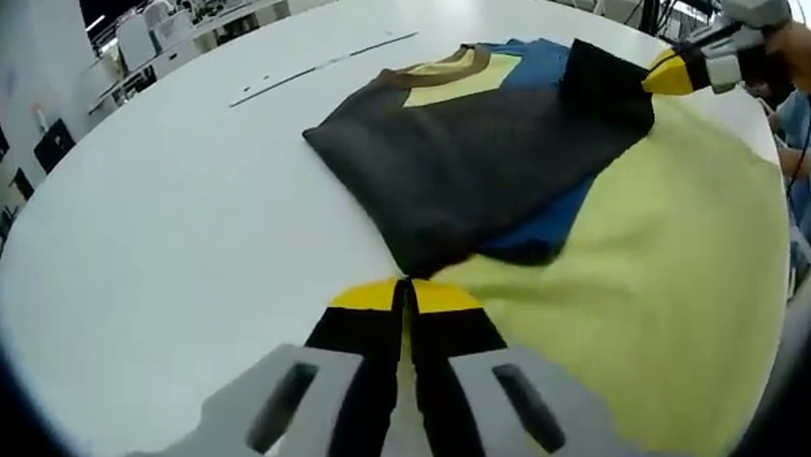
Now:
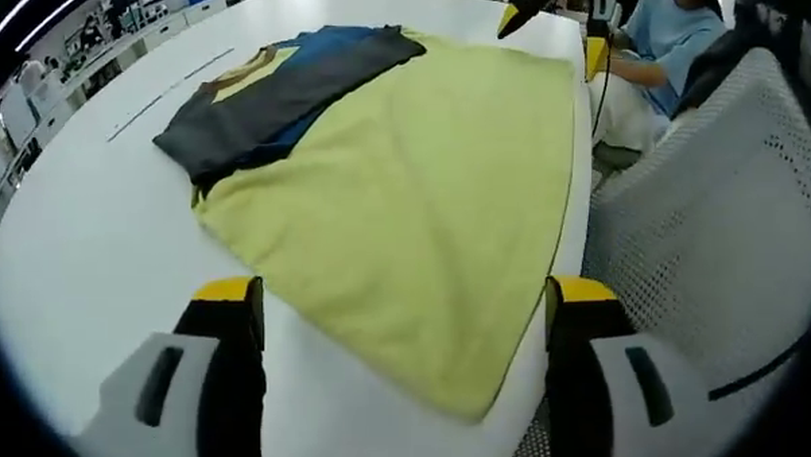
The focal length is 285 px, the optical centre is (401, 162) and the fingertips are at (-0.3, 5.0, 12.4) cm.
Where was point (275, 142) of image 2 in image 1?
[539, 223]
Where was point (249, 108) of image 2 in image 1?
[482, 141]
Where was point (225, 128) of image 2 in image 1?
[446, 164]
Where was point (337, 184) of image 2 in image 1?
[643, 325]
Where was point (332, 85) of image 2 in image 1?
[596, 140]
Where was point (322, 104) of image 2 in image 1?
[591, 173]
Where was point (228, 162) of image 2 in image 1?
[470, 238]
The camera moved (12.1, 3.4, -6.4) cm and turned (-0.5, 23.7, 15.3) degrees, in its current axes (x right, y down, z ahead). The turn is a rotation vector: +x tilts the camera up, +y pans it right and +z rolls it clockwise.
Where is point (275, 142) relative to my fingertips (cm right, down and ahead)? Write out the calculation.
Same point in image 1: (539, 223)
Lens distortion: too large to triangulate
Depth ~ 21.6 cm
Right of the camera ~ -10.2 cm
Down from the camera ~ -1.6 cm
Offset = (right, down, depth) - fingertips = (-10.2, -1.6, 21.6) - (-0.3, 5.0, 12.4) = (-9.9, -6.6, 9.2) cm
Is that point where the fingertips would close? no
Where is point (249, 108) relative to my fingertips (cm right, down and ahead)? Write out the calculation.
Same point in image 1: (482, 141)
Lens distortion: too large to triangulate
Depth ~ 25.5 cm
Right of the camera ~ -15.2 cm
Down from the camera ~ -5.4 cm
Offset = (right, down, depth) - fingertips = (-15.2, -5.4, 25.5) - (-0.3, 5.0, 12.4) = (-14.9, -10.4, 13.1) cm
Is that point where the fingertips would close? no
